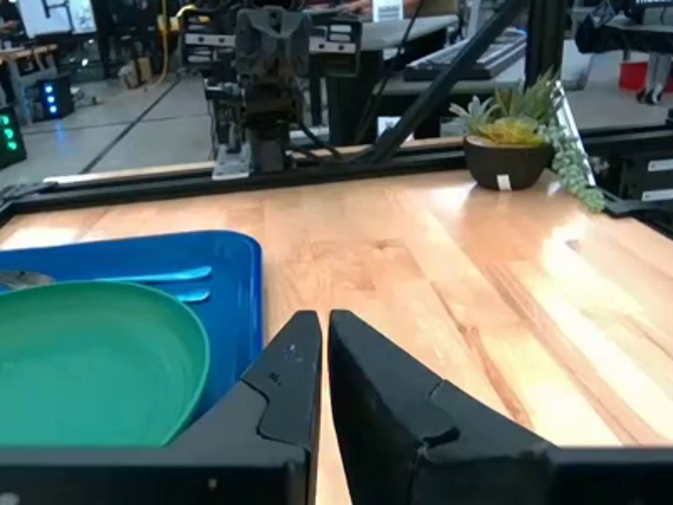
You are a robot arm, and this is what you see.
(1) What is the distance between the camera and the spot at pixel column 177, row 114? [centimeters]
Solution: 505.9
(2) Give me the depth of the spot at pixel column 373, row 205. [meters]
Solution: 0.670
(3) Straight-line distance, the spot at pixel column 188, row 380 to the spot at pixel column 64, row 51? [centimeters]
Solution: 616.1
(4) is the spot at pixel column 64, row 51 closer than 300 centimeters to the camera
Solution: No
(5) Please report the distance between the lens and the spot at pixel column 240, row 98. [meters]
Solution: 0.697
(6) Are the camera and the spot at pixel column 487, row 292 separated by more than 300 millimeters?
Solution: Yes
